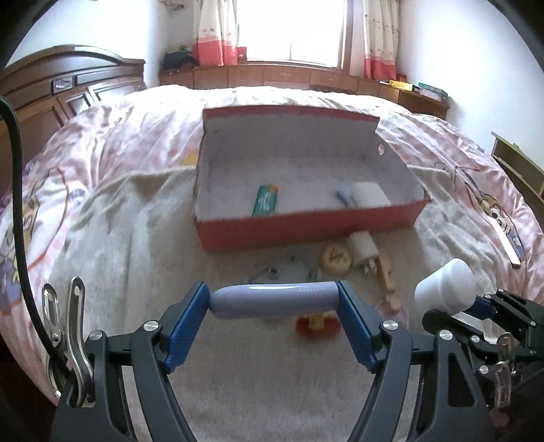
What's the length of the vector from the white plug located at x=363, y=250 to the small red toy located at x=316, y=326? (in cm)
8.8 cm
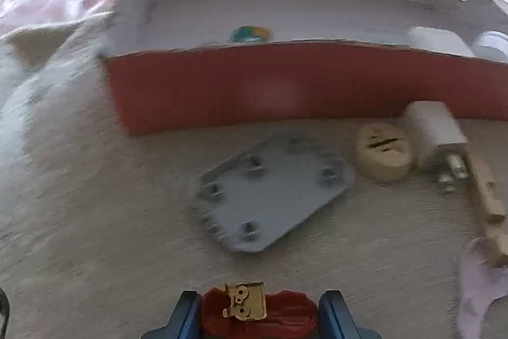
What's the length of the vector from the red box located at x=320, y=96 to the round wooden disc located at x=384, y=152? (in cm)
4.2 cm
